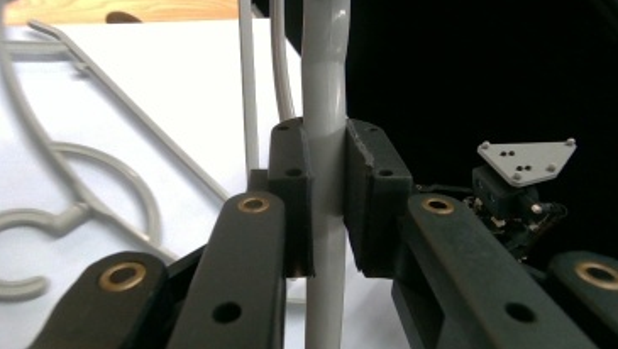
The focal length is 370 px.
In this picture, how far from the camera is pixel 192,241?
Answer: Maybe 32.9 centimetres.
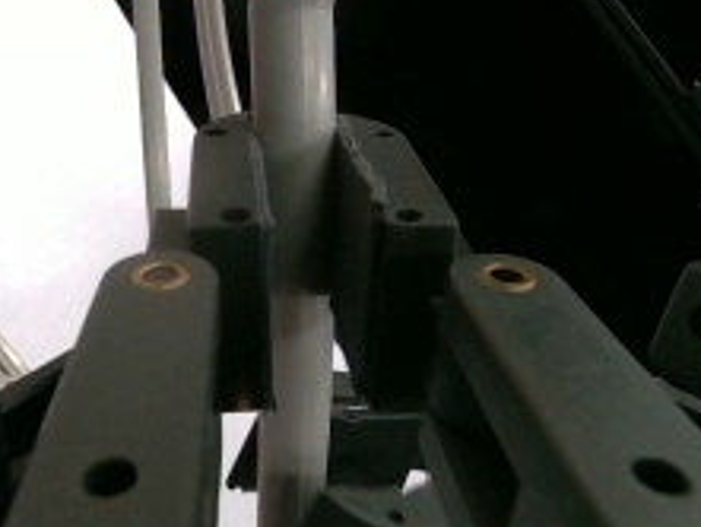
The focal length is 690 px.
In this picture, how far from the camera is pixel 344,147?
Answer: Maybe 10.7 centimetres.
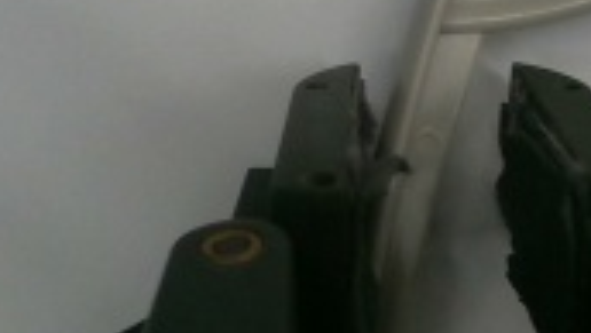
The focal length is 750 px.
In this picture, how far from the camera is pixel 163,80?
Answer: Maybe 11.5 centimetres.
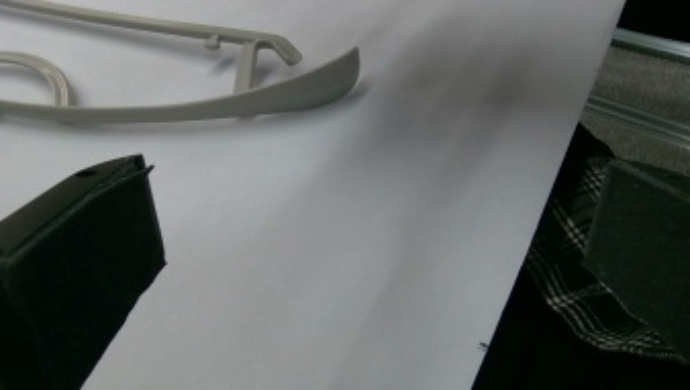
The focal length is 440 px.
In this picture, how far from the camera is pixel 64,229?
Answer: Maybe 6.6 centimetres.
